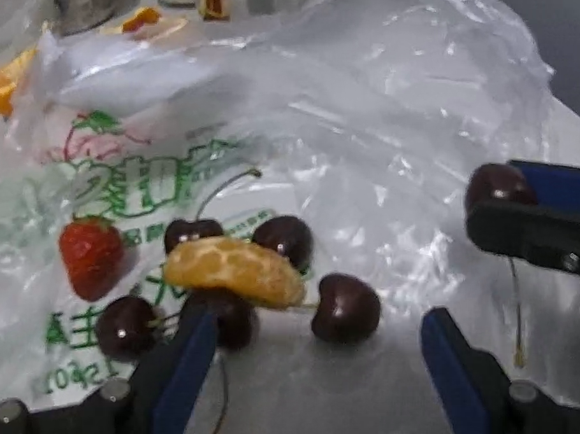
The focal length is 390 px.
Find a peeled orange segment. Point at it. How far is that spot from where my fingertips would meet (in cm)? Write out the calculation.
Where the fingertips would meet: at (314, 318), depth ≈ 13.1 cm
Peeled orange segment: at (241, 266), depth ≈ 13.5 cm
Forward = object depth − fingertip depth = 13.5 − 13.1 = 0.4 cm
Right of the fingertips ≈ -2.6 cm
Down from the fingertips ≈ -1.7 cm
Straight-line distance = √(forward² + right² + down²) = √(0.4² + (-2.6)² + (-1.7)²) = 3.1 cm
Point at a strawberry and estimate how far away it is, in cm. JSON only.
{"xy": [89, 243], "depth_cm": 15.0}
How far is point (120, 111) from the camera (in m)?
0.159
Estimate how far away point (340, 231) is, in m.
0.184
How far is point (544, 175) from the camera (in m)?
0.130
